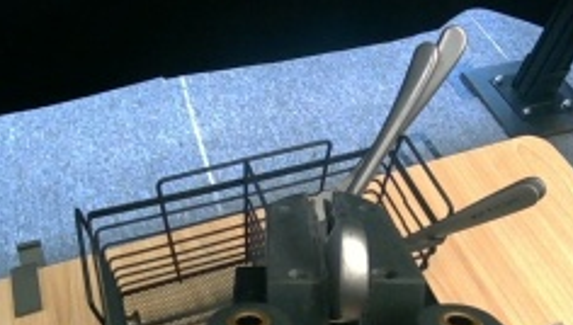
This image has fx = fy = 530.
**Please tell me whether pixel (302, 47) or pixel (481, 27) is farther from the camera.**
pixel (481, 27)

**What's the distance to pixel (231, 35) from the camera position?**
~1.19 meters

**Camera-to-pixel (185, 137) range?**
~1.41 meters

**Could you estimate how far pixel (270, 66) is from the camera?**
~1.62 meters

